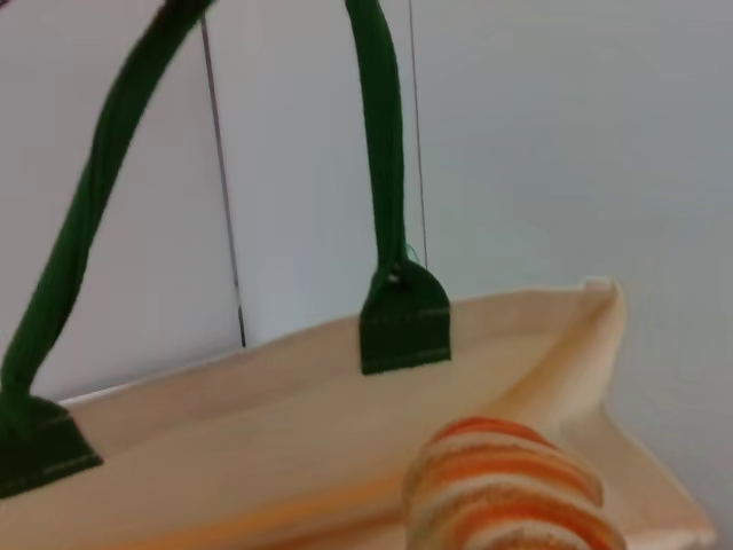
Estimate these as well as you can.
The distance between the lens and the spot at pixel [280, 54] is 716 mm.
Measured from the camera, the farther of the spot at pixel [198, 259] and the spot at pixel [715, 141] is the spot at pixel [198, 259].
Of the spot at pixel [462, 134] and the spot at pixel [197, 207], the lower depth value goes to the spot at pixel [462, 134].
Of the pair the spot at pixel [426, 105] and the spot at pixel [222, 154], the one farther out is the spot at pixel [222, 154].
